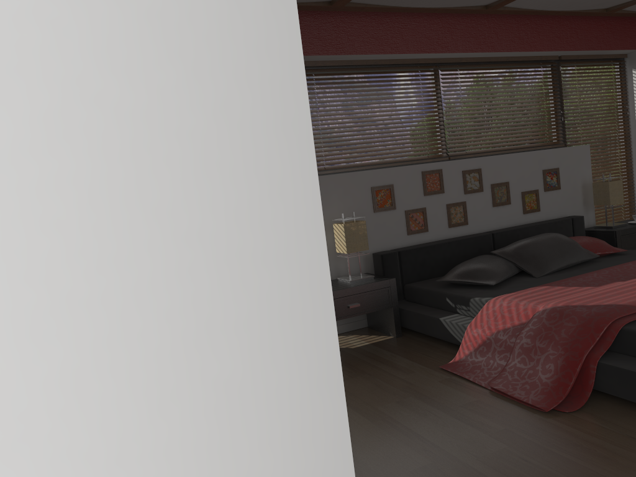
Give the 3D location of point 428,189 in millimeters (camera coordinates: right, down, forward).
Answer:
(904, -398, 4491)

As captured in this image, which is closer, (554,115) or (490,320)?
(490,320)

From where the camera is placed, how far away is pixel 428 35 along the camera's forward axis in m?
4.56

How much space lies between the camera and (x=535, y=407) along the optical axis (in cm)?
251

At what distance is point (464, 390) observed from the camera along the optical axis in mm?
2817

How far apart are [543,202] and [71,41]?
5.16 m

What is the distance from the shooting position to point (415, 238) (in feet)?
14.6

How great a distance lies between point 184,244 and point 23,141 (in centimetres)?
13

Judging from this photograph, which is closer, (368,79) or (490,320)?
(490,320)

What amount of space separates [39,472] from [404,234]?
413cm

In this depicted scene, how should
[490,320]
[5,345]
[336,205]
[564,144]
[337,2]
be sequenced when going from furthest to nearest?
[564,144]
[336,205]
[337,2]
[490,320]
[5,345]

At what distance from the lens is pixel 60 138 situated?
1.25 feet

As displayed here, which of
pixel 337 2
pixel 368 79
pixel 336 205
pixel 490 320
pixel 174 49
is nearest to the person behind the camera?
pixel 174 49

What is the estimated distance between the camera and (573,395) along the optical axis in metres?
2.52

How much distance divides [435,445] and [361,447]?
0.31 meters

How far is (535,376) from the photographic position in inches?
105

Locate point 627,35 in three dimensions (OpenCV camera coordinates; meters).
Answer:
(3.12, -2.04, 5.55)

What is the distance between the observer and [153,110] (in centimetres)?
41

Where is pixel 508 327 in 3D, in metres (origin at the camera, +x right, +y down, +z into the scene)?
(1.05, 0.49, 3.02)

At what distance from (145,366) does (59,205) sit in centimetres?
13

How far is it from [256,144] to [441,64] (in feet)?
15.8

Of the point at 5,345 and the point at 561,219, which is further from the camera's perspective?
the point at 561,219

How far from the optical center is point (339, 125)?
4511 mm
